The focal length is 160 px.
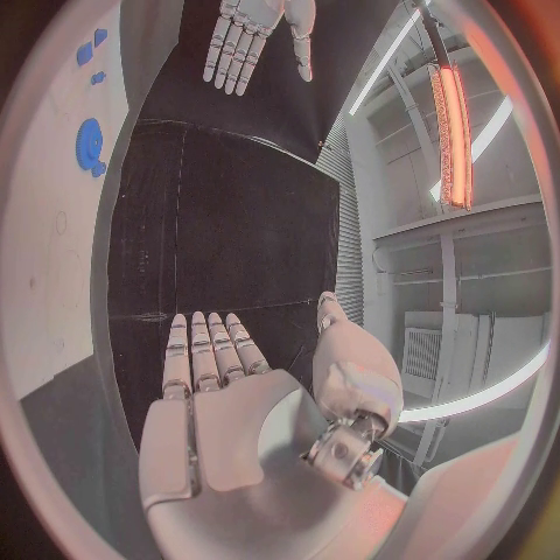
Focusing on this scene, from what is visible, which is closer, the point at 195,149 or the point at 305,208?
the point at 195,149

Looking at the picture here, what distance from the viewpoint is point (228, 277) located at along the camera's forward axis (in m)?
0.809

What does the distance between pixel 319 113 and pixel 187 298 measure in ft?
3.753

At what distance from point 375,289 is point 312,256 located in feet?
3.470

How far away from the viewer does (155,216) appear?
618 mm

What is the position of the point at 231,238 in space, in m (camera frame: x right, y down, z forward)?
(-0.222, -0.173, 0.803)

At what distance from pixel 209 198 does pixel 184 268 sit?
1.008ft

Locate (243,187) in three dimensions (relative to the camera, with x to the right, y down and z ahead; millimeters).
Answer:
(-168, -407, 806)

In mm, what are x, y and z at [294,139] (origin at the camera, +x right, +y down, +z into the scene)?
(134, -731, 874)

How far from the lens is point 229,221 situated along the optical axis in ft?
2.587

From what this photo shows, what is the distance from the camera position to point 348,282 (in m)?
1.315

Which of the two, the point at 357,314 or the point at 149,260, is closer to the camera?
the point at 149,260

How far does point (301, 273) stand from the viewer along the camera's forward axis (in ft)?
3.365

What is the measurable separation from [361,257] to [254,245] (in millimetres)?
1131

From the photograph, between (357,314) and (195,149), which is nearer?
(195,149)

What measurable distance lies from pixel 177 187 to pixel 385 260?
2118 millimetres

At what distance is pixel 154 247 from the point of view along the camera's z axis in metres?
0.629

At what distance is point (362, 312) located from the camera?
1446 mm

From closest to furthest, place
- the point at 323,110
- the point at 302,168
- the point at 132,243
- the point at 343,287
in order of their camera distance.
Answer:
the point at 132,243 → the point at 323,110 → the point at 302,168 → the point at 343,287

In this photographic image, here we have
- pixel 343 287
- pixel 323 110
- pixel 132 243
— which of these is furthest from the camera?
pixel 343 287

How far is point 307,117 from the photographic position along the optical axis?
0.766 meters

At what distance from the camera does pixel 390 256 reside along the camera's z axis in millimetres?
1729

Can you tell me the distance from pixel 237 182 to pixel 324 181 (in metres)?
0.684
